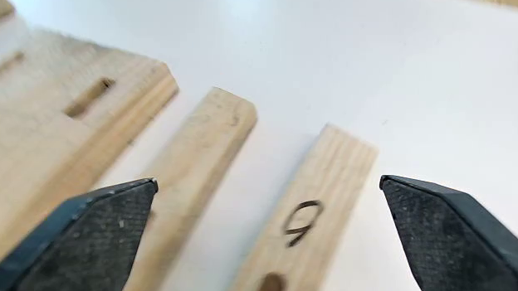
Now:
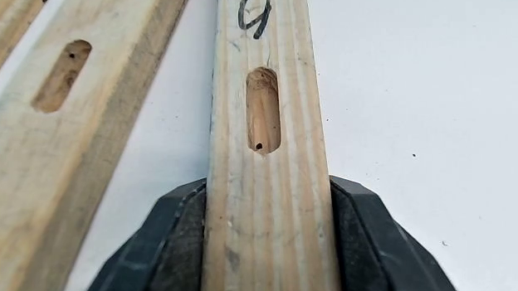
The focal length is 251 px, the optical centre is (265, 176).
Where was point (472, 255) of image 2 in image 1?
out of view
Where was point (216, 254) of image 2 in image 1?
out of view
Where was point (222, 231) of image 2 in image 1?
out of view
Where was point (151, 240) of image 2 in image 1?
on the gripper
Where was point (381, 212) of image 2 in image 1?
on the gripper
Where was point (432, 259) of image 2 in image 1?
on the gripper
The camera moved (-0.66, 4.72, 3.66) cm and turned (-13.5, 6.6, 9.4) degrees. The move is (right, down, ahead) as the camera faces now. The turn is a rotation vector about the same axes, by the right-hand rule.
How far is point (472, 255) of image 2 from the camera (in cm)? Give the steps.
In image 1: out of view, so can't triangulate
Depth ≈ 9.7 cm
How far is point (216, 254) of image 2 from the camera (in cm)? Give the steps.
In image 1: out of view, so can't triangulate
Depth ≈ 7.7 cm
